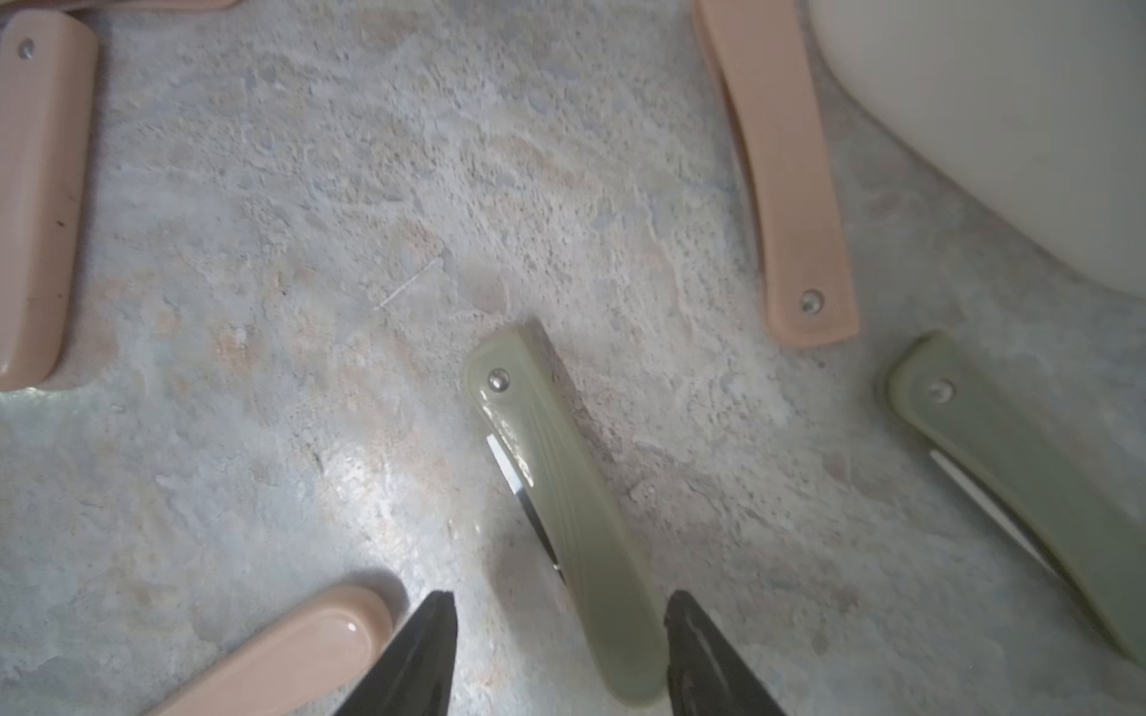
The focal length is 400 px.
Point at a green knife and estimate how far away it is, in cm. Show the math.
Pixel: (535, 441)
Edge pixels: (538, 534), (613, 498)
Apparent size = √((613 − 538)² + (534 − 498)²) = 83 px
True size ≈ 2.1 cm
Distance from the camera = focal length × true size ÷ apparent size = 400 × 2.1 ÷ 83 = 10.1 cm
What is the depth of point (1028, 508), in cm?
10.3
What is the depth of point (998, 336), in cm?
11.0
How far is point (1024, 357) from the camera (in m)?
0.110
